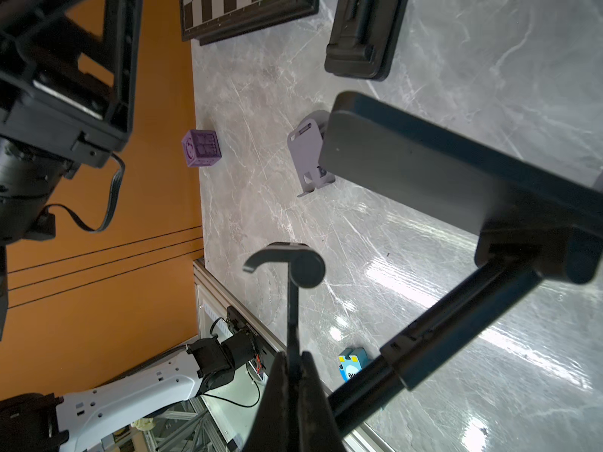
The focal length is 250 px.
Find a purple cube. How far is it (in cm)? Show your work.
Location: (200, 143)
Endpoints: (184, 151), (218, 143)
Size in the image = √((218 − 184)² + (151 − 143)²) = 35 px
Actual size ≈ 7.1 cm
Depth = focal length × actual size ÷ size in the image = 250 × 7.1 ÷ 35 = 50.7 cm
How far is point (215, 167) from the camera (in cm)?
56.9
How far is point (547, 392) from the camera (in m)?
0.22
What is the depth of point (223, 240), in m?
0.61
